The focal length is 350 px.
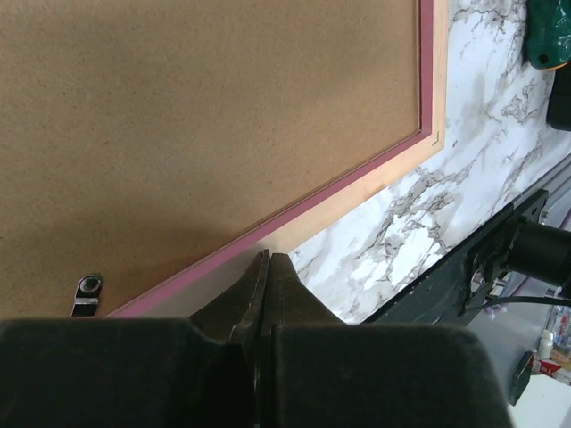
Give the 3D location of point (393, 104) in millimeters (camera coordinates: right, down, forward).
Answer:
(58, -62, 190)

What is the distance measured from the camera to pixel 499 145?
330 mm

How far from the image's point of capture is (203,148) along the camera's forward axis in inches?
5.04

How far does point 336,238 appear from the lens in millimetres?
215

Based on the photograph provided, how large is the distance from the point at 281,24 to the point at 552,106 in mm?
385

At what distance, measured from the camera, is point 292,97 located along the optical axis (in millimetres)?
147

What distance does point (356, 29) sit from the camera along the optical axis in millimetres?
159

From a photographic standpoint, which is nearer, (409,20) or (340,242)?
(409,20)

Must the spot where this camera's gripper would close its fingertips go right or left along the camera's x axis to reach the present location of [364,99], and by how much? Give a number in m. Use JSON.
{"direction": "right", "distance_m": 0.045}

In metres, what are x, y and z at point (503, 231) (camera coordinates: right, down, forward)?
(0.242, 0.015, 0.389)

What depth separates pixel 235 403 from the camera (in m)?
0.062

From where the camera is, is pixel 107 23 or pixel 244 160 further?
pixel 244 160

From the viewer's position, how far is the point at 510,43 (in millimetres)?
283

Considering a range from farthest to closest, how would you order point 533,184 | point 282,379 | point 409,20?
1. point 533,184
2. point 409,20
3. point 282,379

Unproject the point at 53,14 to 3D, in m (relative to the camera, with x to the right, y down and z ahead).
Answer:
(-0.062, -0.054, 0.092)

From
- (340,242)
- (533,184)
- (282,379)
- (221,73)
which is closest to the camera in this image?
(282,379)

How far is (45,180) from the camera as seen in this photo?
100 millimetres

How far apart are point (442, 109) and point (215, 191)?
152mm

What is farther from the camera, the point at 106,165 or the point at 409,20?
the point at 409,20

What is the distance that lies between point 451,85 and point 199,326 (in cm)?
24.9

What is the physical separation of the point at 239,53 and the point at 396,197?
156 millimetres

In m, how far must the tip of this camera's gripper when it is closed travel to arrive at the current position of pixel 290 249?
0.016

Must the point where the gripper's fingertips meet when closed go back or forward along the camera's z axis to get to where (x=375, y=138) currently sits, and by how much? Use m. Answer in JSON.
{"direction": "forward", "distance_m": 0.039}

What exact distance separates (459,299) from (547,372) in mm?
641

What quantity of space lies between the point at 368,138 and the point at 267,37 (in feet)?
0.255

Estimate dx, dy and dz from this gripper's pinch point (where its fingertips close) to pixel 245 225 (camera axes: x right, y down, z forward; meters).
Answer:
(-0.012, -0.016, 0.001)

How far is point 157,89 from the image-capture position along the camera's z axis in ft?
0.369
